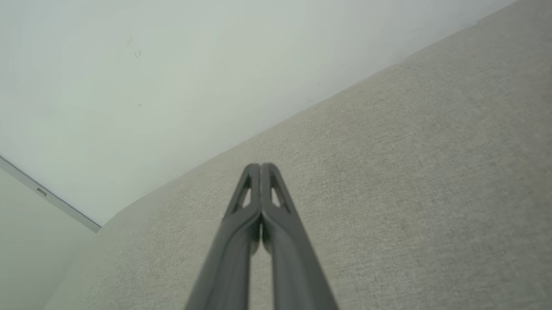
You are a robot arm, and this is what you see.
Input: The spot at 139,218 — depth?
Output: 0.565 metres.
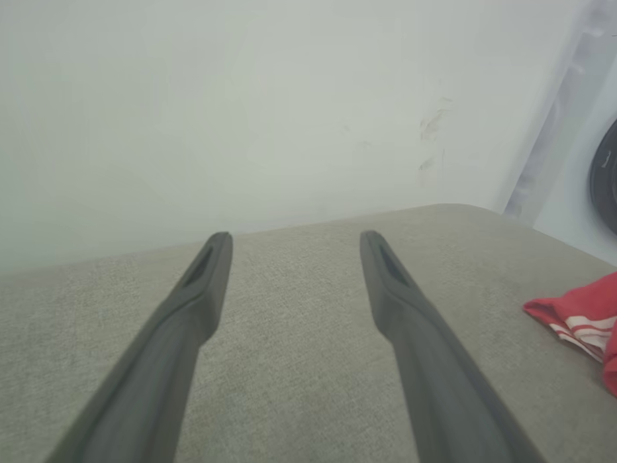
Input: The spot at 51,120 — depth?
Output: 0.356 metres.
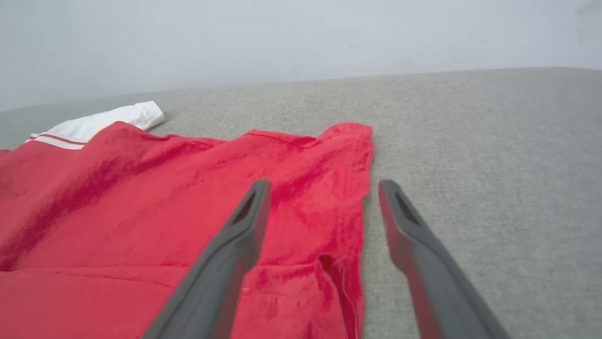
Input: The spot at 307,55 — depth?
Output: 0.507 metres.
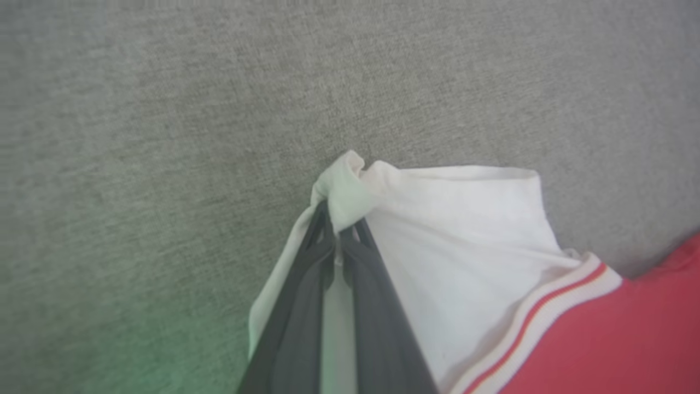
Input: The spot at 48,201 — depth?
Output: 0.077 metres.
